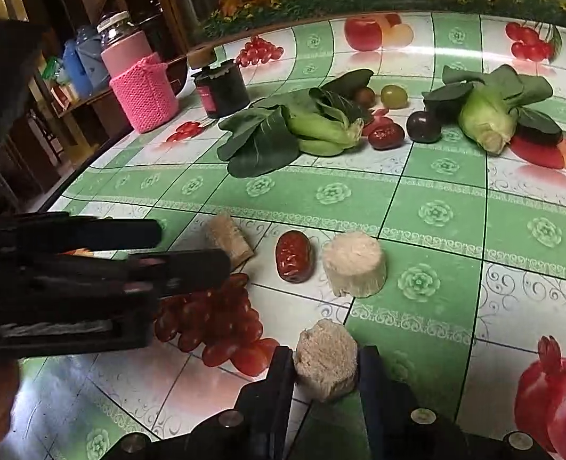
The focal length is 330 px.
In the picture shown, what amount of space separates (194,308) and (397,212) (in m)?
0.129

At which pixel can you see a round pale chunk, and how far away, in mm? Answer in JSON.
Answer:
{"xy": [355, 263], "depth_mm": 142}

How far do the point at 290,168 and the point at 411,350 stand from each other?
0.165 m

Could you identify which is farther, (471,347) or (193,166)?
(193,166)

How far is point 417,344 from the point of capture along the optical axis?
12.5 centimetres

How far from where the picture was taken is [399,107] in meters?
0.283

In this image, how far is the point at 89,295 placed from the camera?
0.083m

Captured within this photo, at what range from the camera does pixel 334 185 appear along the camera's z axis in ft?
0.716

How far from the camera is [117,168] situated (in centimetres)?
38.0

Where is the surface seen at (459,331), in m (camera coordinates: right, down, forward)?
(0.077, 0.043, 0.123)

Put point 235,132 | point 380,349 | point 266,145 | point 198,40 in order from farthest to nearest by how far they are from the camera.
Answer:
1. point 198,40
2. point 235,132
3. point 266,145
4. point 380,349

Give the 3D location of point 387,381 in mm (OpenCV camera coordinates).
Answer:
(32, 46, 89)

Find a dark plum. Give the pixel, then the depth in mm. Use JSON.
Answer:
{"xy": [423, 126], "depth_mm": 224}

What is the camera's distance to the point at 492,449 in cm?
5.5

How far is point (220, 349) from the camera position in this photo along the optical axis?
151 millimetres

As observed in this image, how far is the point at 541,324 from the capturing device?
110mm

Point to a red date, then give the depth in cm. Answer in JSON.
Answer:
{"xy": [294, 257], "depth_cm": 16.2}

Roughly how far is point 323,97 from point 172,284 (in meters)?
0.206

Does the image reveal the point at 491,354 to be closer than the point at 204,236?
Yes
